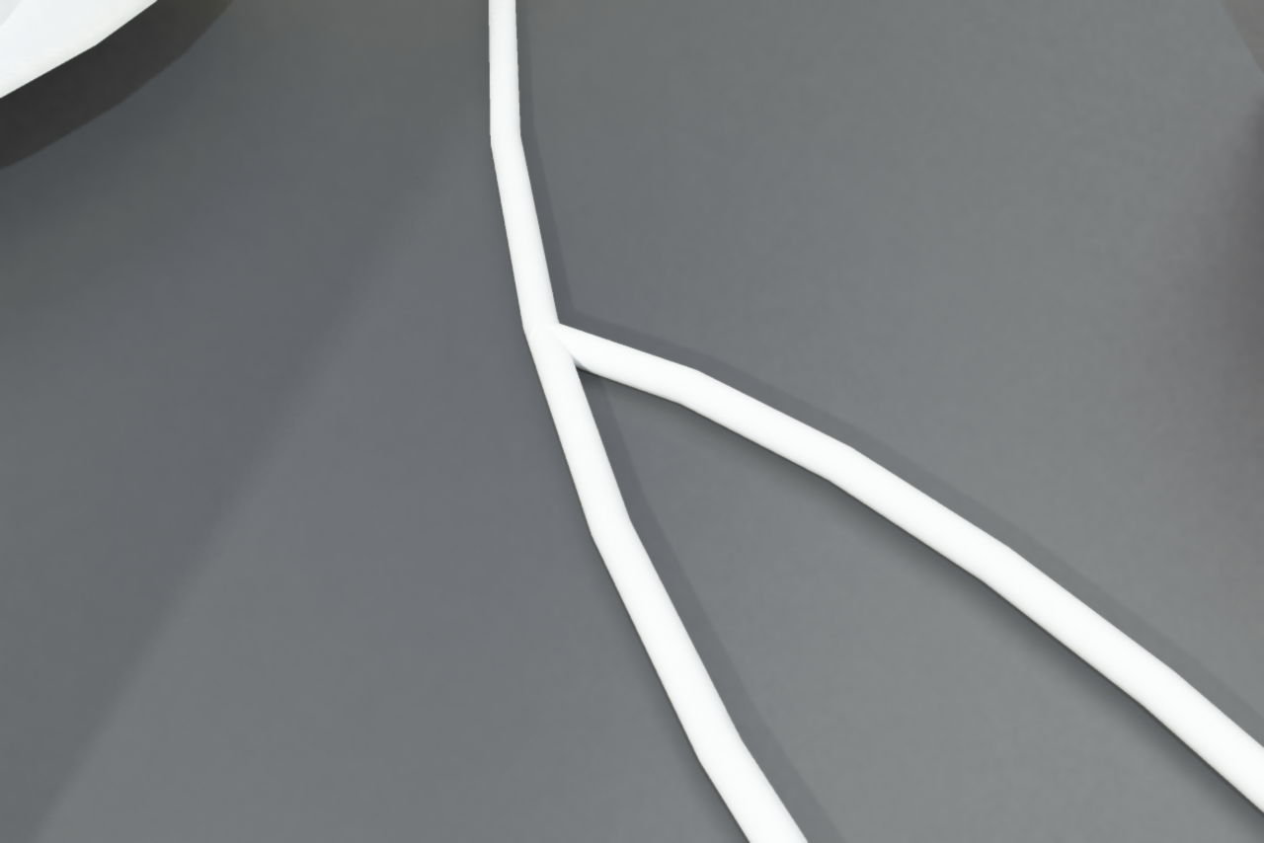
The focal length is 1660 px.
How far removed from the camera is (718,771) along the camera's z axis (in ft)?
0.601

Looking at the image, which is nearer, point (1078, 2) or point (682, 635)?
point (682, 635)

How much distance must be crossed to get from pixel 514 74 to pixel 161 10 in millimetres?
82

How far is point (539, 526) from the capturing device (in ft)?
0.717

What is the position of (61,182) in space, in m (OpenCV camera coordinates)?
(-0.098, -0.041, 0.285)

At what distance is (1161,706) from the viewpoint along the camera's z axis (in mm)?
188

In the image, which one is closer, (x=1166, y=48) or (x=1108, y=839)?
(x=1108, y=839)

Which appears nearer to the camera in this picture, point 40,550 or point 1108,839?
point 1108,839

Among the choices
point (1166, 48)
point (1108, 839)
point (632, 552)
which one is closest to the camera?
point (1108, 839)

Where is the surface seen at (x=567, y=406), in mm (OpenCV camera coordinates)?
(-9, -2, 228)

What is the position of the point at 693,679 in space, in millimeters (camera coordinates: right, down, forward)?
(7, 30, 192)

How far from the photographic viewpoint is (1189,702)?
0.611ft

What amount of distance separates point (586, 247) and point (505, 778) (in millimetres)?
102

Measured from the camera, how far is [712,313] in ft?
0.822

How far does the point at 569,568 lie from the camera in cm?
21.3

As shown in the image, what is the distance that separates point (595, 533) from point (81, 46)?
0.131 m

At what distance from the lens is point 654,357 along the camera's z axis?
235mm

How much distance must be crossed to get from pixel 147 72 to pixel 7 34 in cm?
2.8

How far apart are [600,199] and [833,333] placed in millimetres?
51

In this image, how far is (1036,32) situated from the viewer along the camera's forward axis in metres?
0.310

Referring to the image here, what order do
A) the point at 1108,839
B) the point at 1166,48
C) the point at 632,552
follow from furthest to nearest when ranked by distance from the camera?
the point at 1166,48
the point at 632,552
the point at 1108,839

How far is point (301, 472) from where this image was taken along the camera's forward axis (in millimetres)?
228
